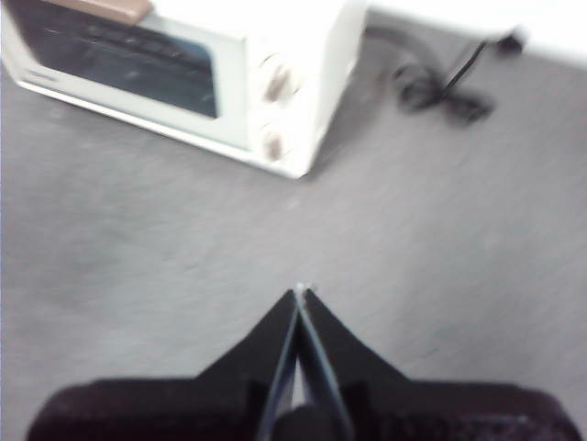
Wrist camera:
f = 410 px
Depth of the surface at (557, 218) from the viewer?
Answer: Depth: 0.495 meters.
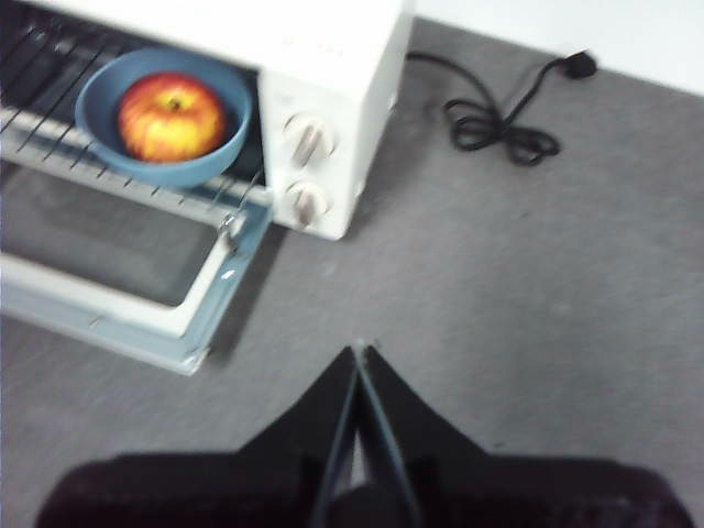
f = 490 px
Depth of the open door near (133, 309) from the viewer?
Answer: Depth: 0.395 meters.
